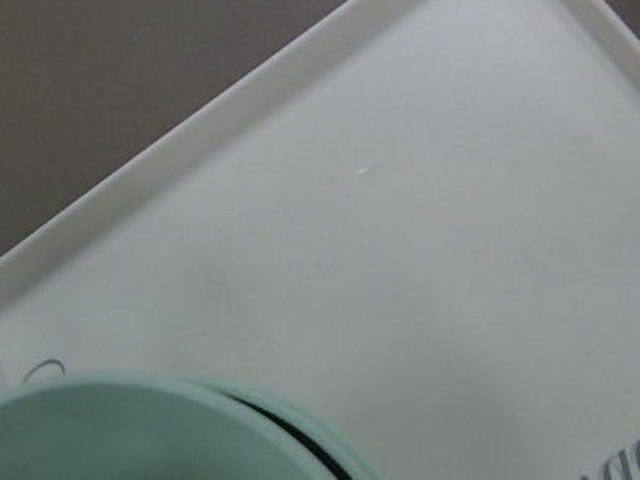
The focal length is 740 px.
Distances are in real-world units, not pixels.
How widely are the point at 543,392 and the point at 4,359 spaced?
188 millimetres

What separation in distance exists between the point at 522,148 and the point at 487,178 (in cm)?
1.5

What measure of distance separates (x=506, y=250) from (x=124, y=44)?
6.33 inches

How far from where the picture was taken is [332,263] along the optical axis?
0.248 m

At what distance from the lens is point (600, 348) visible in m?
0.222

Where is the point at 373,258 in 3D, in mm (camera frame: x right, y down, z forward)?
(18, 6, 245)

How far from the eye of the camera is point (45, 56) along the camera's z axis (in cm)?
29.2

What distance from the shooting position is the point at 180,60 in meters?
0.278

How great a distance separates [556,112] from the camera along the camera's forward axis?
0.240m

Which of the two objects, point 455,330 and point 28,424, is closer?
point 28,424

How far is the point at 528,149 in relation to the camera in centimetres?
24.0

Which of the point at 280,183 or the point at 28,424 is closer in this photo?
the point at 28,424

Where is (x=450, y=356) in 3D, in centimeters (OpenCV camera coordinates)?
(4.1, 3.7, 23.2)

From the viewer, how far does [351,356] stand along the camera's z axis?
0.240 meters

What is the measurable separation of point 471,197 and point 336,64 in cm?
6.7

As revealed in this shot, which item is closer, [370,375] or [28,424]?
[28,424]

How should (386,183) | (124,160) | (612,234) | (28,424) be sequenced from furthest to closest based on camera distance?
(124,160) → (386,183) → (612,234) → (28,424)

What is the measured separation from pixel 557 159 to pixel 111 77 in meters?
0.164

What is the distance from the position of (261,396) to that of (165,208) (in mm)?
75

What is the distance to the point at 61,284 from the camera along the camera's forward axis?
27.0 cm

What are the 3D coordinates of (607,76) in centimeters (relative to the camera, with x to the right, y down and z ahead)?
(9.3, -5.3, 23.9)

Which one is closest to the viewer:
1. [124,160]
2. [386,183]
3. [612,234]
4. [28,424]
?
[28,424]

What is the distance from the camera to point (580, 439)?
218 millimetres
